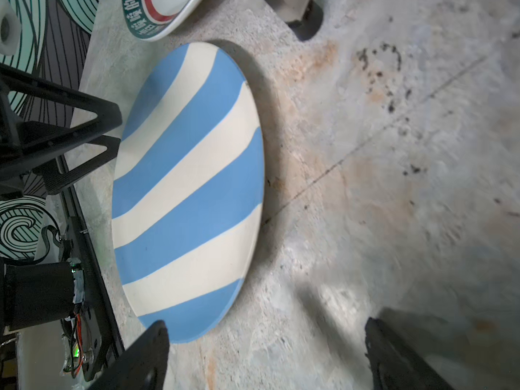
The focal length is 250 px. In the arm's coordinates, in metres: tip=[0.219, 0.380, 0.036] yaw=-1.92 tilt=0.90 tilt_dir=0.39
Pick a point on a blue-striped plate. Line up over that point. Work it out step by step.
Blue-striped plate: at (189, 164)
Where the gripper would land: (303, 314)
Offset right in the image ≈ -0.085 m
Offset up in the image ≈ 0.081 m
Image right, in the arm's axes = (cos(yaw), sin(yaw)) = (cos(-1.92), sin(-1.92)) = (-0.342, -0.940)
Image up, in the arm's axes = (-sin(yaw), cos(yaw)) = (0.940, -0.342)
Move = offset right × image right + offset up × image up = -0.085 × (-0.342, -0.940) + 0.081 × (0.940, -0.342) = (0.105, 0.052) m
Goal = tip + move = (0.219, 0.380) + (0.105, 0.052) = (0.324, 0.432) m
Length of the move = √(0.105² + 0.052²) = 0.117 m
Lined up already (within 0.02 m)? 0.117 ≥ 0.02, so no
